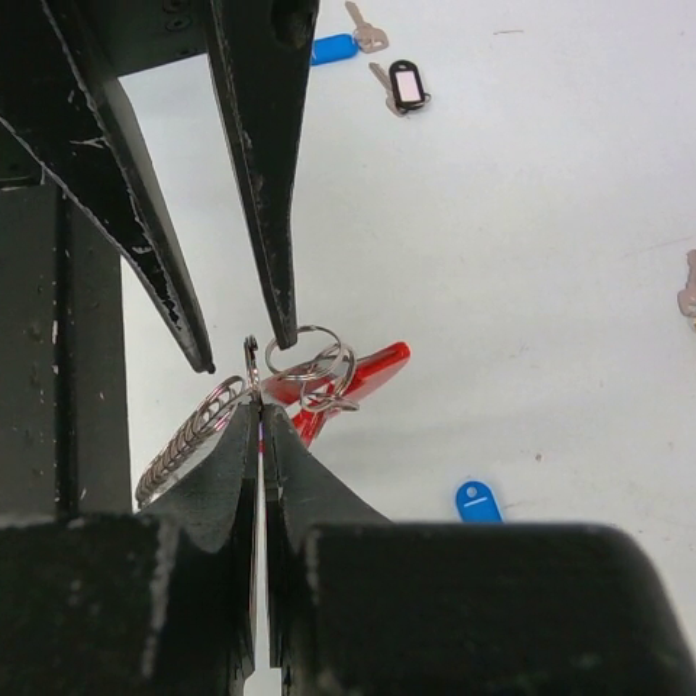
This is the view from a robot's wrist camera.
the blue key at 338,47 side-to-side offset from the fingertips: Right by 5.7cm.
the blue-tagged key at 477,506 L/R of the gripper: Right.
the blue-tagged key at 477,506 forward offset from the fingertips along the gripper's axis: 5.5cm.
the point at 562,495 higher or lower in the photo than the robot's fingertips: Lower.
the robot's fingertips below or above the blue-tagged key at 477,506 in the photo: Above.
